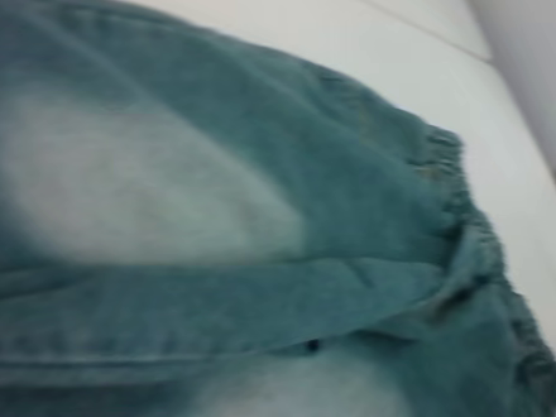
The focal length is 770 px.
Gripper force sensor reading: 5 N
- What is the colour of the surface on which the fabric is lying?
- The surface is white.
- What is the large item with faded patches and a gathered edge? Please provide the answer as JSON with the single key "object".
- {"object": "denim garment"}
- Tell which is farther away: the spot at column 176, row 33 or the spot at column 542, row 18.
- the spot at column 542, row 18
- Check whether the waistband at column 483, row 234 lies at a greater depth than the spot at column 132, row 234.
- yes
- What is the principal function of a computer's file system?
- A file system organises how data is stored on and retrieved from a storage device.
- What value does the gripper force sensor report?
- The gripper force sensor reports 5 N.
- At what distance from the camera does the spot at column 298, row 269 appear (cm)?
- roughly 35.3 cm
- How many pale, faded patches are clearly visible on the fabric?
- Two patches
